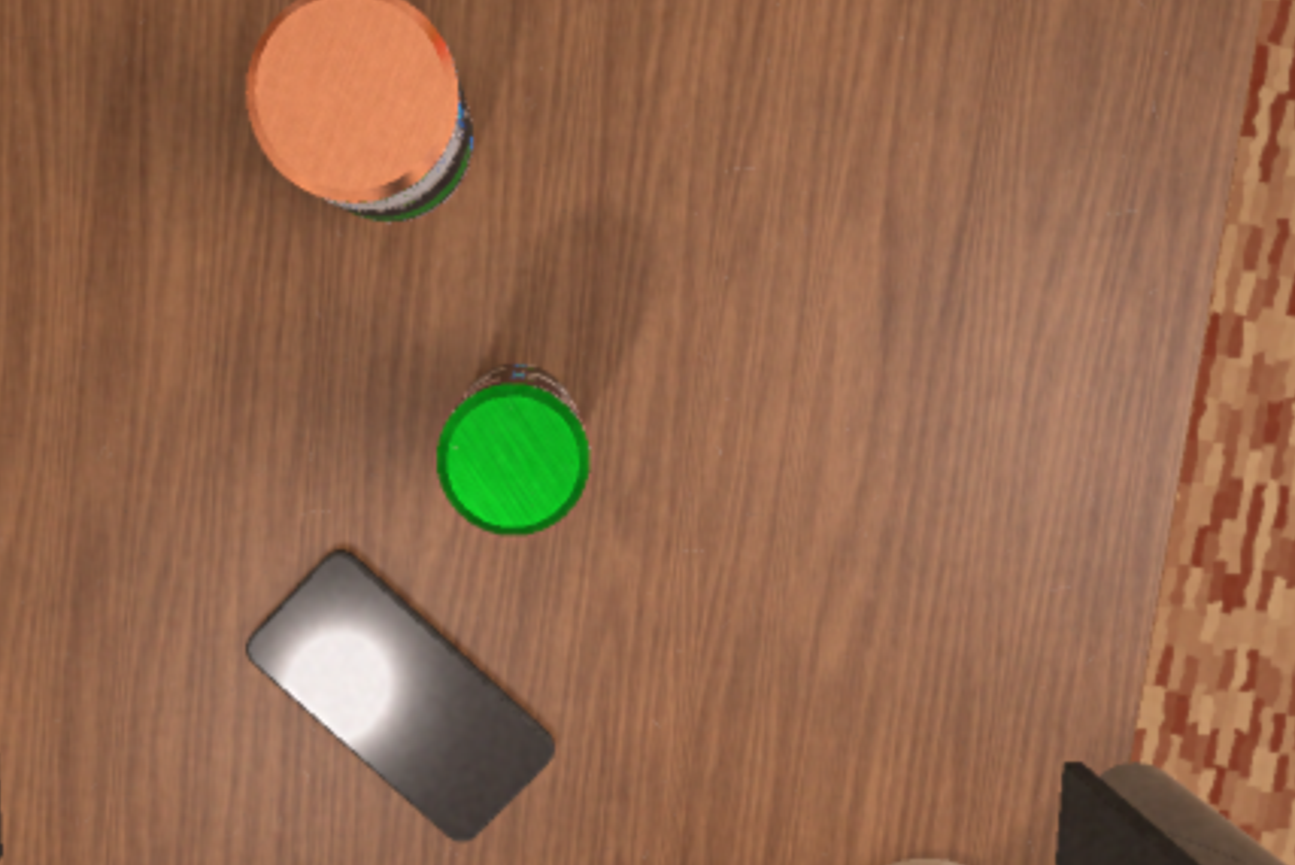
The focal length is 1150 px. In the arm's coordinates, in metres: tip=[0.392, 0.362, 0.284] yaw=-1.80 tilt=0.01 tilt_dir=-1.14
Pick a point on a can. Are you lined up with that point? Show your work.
Can: at (514, 453)
Going straight down, the gripper lands at: (532, 445)
Error right in the image: about -0.007 m
Error up in the image: about -0.003 m
Image right, in the arm's axes = (cos(yaw), sin(yaw)) = (cos(-1.80), sin(-1.80)) = (-0.227, -0.974)
Image up, in the arm's axes = (-sin(yaw), cos(yaw)) = (0.974, -0.227)
Move = error right * image right + error up * image up = -0.007 * (-0.227, -0.974) + (-0.003) * (0.974, -0.227) = (-0.001, 0.007) m
Goal = tip + move = (0.392, 0.362) + (-0.001, 0.007) = (0.391, 0.369) m
Distance to move = sqrt((-0.001)^2 + 0.007^2) = 0.007 m
Lined up (within 0.02 m)? 0.007 < 0.02, so yes
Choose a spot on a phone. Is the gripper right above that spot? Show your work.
Phone: at (401, 696)
Going straight down, the gripper lands at: (532, 445)
Error right in the image: about -0.057 m
Error up in the image: about -0.133 m
Image right, in the arm's axes = (cos(yaw), sin(yaw)) = (cos(-1.80), sin(-1.80)) = (-0.227, -0.974)
Image up, in the arm's axes = (-sin(yaw), cos(yaw)) = (0.974, -0.227)
Move = error right * image right + error up * image up = -0.057 * (-0.227, -0.974) + (-0.133) * (0.974, -0.227) = (-0.117, 0.086) m
Goal = tip + move = (0.392, 0.362) + (-0.117, 0.086) = (0.275, 0.448) m
Distance to move = sqrt((-0.117)^2 + 0.086^2) = 0.145 m
Lined up (within 0.02 m)? 0.145 >= 0.02, so no
